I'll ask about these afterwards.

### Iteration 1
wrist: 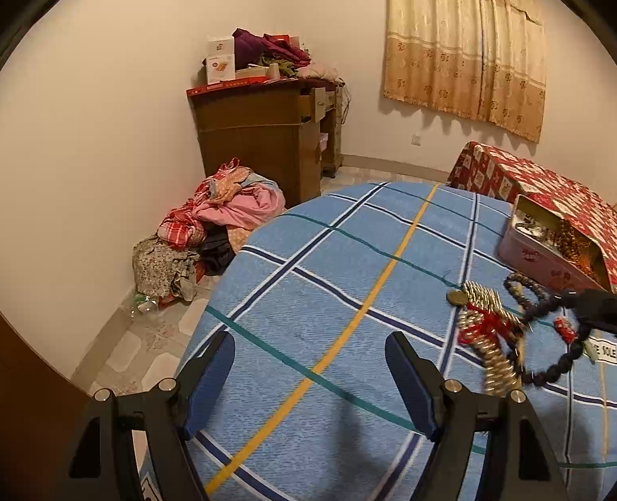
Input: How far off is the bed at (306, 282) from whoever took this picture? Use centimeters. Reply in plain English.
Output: The distance from the camera to the bed at (306, 282) is 21.4cm.
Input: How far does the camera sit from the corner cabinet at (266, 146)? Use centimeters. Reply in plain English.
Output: The depth at the corner cabinet at (266, 146) is 108.7cm.
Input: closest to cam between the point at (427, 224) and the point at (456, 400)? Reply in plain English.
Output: Comparing the point at (427, 224) with the point at (456, 400), the nearer to the camera is the point at (456, 400).

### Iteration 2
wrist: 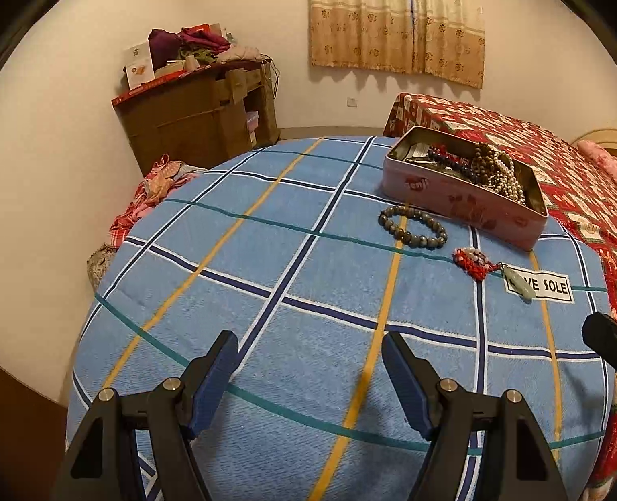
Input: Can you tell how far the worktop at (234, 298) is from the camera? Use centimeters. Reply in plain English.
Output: The distance between the lens and the worktop at (234, 298) is 17.9cm.
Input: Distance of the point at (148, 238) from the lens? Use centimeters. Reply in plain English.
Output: The point at (148, 238) is at a depth of 23.3cm.
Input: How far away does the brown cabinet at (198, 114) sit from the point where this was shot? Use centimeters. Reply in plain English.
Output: Seen from the camera, the brown cabinet at (198, 114) lies at a depth of 91.5cm.
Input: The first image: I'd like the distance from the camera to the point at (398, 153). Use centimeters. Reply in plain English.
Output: The z-distance from the camera to the point at (398, 153) is 199.9cm.
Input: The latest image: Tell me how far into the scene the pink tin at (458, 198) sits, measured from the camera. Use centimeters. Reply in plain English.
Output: Looking through the camera, the pink tin at (458, 198) is about 21.9cm away.
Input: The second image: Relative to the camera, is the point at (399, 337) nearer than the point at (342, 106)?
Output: Yes
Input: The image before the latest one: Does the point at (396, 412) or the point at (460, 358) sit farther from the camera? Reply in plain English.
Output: When the point at (396, 412) and the point at (460, 358) are compared by camera distance, the farther is the point at (460, 358).
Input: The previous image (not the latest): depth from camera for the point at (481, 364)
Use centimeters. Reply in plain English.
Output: The depth at the point at (481, 364) is 14.5cm.
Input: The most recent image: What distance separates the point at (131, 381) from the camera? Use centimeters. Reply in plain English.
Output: As far as I can tell, the point at (131, 381) is 12.1cm from the camera.
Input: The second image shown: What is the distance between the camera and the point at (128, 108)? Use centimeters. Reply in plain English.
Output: The photo places the point at (128, 108) at a depth of 83.3cm.
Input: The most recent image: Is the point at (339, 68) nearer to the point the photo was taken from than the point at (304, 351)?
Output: No
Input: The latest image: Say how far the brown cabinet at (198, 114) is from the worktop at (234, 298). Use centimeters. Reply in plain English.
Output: From the brown cabinet at (198, 114) to the worktop at (234, 298) it is 108.3cm.
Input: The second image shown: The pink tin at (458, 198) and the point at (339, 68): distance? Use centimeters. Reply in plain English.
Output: The distance separating the pink tin at (458, 198) and the point at (339, 68) is roughly 202.9cm.
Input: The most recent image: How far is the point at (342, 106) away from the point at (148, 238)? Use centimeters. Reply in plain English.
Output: The point at (148, 238) lies at a distance from the point at (342, 106) of about 212.2cm.
